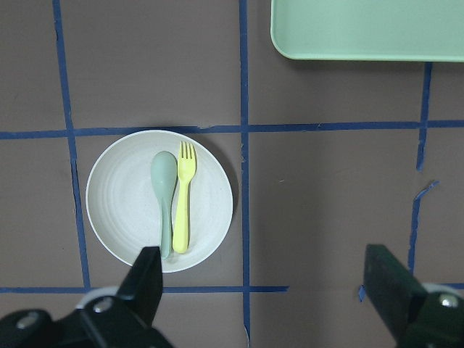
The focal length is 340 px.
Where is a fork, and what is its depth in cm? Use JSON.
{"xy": [187, 157], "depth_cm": 45.9}
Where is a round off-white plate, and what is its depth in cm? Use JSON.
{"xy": [123, 210], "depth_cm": 48.3}
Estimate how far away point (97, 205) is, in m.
0.472
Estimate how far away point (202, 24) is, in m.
0.434
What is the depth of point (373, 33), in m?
0.431
